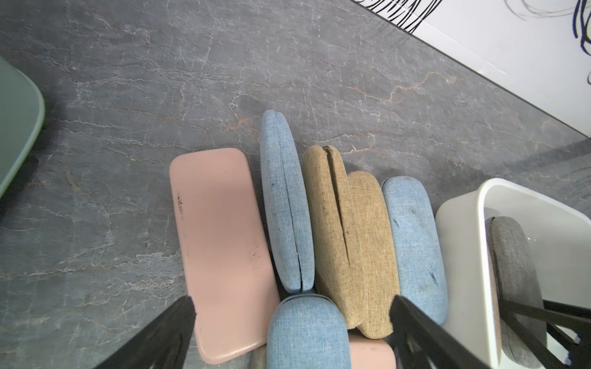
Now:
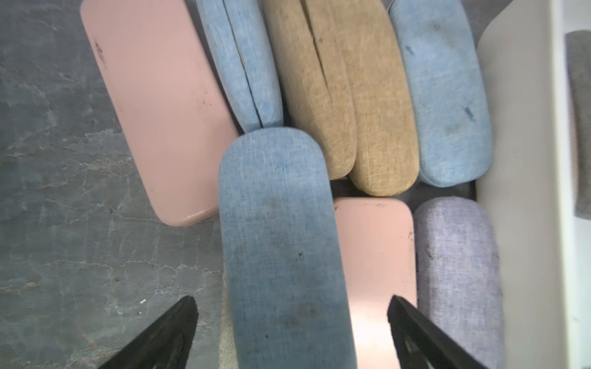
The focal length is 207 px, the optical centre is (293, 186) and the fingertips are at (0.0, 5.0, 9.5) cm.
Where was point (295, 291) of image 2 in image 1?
out of view
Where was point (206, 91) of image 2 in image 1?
[257, 246]
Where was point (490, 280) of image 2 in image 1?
out of view
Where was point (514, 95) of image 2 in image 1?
[460, 269]
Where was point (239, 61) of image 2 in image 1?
[294, 244]
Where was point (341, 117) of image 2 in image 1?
[358, 292]
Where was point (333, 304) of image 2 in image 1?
out of view
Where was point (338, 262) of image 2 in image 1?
out of view
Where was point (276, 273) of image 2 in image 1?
out of view
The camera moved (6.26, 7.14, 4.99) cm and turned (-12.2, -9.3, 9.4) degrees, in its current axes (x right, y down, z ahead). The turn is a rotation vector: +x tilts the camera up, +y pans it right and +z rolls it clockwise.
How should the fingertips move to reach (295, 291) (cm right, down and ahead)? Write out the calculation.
In image 1: out of view, so can't triangulate
Estimated depth ≈ 9.9 cm
Right of the camera ≈ 0.1 cm
Down from the camera ≈ 4.7 cm
From the fingertips = (right, down, depth) − fingertips = (0.1, 4.7, 9.9) − (0.0, 5.0, 9.5) = (0.1, -0.3, 0.4) cm
Between the fingers? maybe
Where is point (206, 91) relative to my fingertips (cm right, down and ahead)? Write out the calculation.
In image 1: (257, 246)
Lens distortion: small, but non-square pixels can throw off triangulation
Estimated depth ≈ 14.0 cm
Right of the camera ≈ -5.9 cm
Down from the camera ≈ -6.0 cm
From the fingertips = (right, down, depth) − fingertips = (-5.9, -6.0, 14.0) − (0.0, 5.0, 9.5) = (-5.9, -11.0, 4.5) cm
Between the fingers? no
